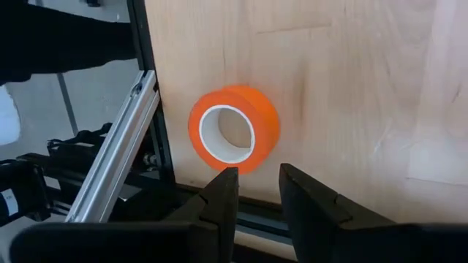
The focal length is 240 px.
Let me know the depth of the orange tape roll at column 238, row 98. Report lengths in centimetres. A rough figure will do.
15
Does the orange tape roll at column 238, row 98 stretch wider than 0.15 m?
No
